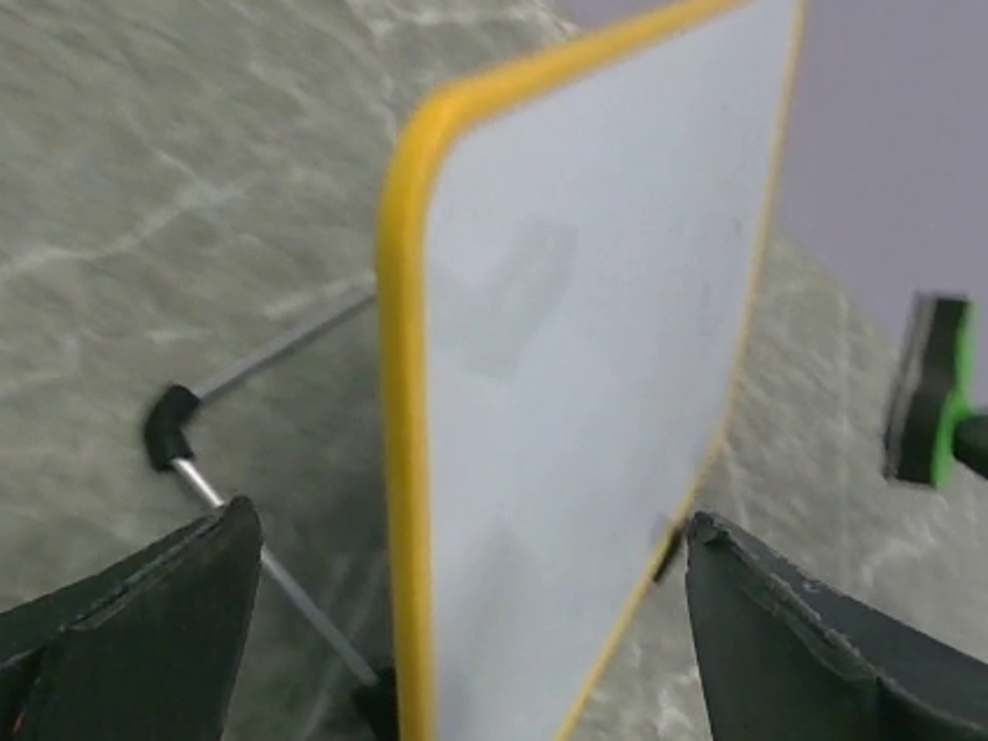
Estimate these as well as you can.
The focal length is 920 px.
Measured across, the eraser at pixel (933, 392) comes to 2.5 centimeters.
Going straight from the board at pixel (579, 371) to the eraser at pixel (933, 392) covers 15.5 centimeters.
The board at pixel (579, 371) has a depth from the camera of 21.2 centimeters.
